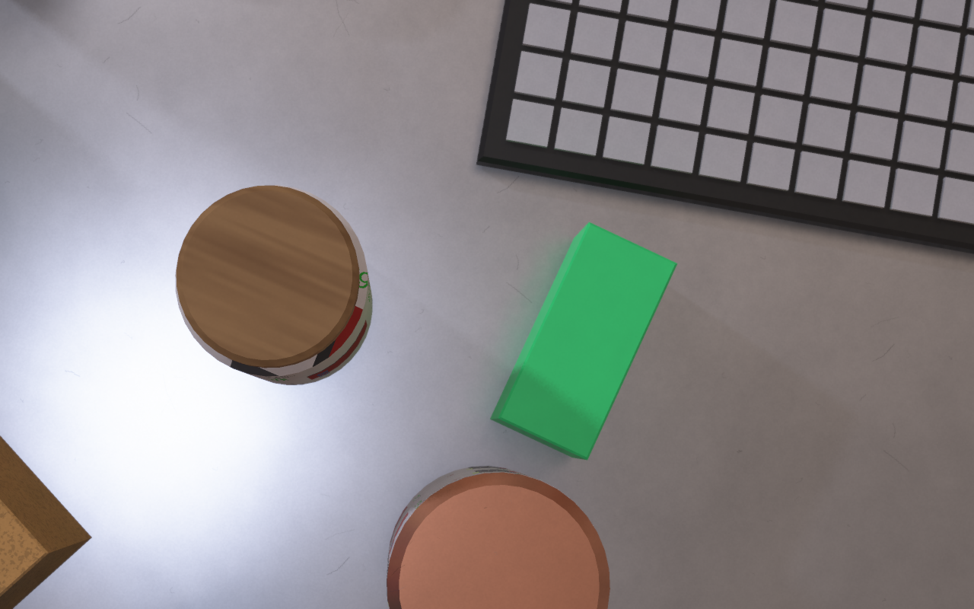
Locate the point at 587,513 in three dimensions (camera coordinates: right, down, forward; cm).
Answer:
(3.9, 8.1, 71.7)

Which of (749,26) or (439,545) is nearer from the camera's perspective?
(439,545)

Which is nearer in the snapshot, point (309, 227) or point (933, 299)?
point (309, 227)

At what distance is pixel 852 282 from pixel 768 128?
0.233 ft

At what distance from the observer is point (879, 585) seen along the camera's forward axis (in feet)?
2.363

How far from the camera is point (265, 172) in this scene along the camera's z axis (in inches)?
28.32

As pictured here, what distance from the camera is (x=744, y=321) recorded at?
725 mm

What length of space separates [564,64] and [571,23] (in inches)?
0.64

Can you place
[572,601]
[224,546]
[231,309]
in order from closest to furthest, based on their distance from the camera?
[231,309] → [572,601] → [224,546]

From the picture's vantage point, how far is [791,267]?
0.727m

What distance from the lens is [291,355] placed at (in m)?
0.567

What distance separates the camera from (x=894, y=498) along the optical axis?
0.723 m

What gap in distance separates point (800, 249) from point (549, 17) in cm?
13.5

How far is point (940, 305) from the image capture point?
2.391 feet

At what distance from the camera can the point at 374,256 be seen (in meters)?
0.719

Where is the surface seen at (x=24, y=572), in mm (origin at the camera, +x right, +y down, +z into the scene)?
(-155, 90, 616)

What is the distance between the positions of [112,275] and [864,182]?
294 mm
